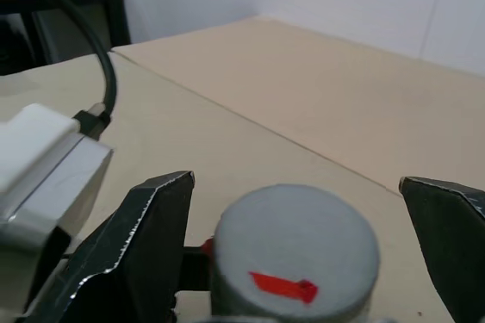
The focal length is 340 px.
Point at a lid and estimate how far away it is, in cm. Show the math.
Pixel: (294, 267)
Opposite edges: (213, 237), (374, 283)
Apparent size = √((374 − 213)² + (283 − 237)²) = 167 px
Physical size ≈ 4.5 cm
Distance from the camera = focal length × physical size / apparent size = 340 × 4.5 / 167 = 9.2 cm
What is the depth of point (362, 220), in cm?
10.0
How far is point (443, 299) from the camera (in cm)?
8.1
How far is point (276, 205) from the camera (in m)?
0.10
